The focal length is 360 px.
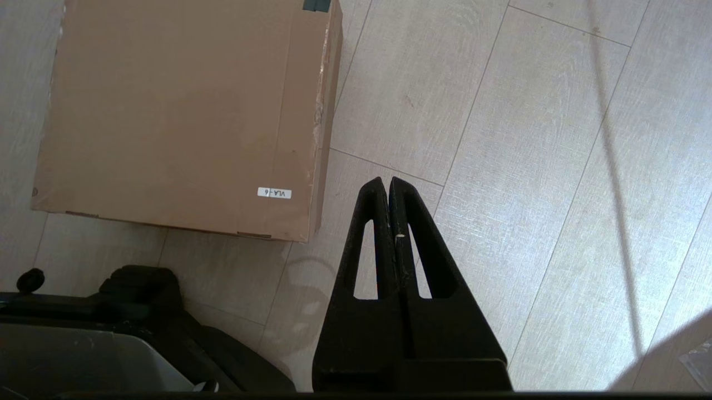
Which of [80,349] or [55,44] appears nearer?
[80,349]

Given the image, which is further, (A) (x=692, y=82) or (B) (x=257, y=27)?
(A) (x=692, y=82)

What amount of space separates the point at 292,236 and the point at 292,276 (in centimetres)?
21.1

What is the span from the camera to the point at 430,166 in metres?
0.635

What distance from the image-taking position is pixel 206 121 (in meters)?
0.455

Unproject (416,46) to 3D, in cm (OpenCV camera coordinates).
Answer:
(10.2, -26.3, 61.1)

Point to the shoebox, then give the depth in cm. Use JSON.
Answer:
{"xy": [177, 111], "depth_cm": 45.4}

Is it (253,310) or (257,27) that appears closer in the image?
(257,27)

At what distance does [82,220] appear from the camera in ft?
2.078

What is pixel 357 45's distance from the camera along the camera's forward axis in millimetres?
611

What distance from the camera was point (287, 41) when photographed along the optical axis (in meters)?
0.457

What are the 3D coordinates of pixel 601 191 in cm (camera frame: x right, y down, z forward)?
(44.0, -1.6, 64.2)

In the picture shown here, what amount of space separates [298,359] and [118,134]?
464mm

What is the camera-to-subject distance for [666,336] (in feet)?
2.172

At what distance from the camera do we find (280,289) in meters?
0.641

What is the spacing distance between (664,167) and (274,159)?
685 millimetres

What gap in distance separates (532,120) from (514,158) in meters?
0.072

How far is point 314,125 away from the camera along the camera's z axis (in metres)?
0.457
